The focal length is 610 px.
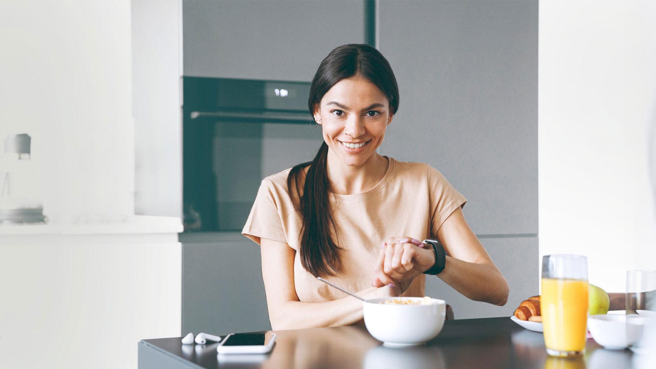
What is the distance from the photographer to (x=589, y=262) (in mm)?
2875

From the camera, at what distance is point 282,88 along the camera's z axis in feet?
7.26

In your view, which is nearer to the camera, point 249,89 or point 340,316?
point 340,316

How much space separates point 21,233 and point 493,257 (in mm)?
1738

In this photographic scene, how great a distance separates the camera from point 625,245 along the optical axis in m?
2.82

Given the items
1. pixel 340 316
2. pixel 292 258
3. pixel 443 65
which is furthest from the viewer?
pixel 443 65

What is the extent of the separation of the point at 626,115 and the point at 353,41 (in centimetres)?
203

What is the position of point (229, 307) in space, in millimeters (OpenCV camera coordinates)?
(-338, 421, 2098)

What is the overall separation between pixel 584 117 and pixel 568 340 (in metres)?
2.25

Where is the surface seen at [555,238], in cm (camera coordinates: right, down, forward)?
(100, 24, 269)

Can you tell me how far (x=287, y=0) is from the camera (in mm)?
2213

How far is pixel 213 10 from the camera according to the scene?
209 centimetres

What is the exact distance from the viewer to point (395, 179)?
1.71 m

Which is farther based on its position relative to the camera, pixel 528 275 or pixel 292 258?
pixel 528 275

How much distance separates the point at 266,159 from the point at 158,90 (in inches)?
17.3

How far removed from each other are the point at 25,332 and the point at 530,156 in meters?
2.01

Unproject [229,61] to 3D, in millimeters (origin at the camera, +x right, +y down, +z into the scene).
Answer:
(-343, -427, 2125)

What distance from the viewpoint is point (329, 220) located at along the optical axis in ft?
5.31

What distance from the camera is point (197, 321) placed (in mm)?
2057

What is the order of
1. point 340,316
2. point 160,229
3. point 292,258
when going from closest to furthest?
1. point 340,316
2. point 292,258
3. point 160,229

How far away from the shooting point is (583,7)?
2982 millimetres

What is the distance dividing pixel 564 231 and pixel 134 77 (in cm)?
190

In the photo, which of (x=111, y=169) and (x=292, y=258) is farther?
(x=111, y=169)
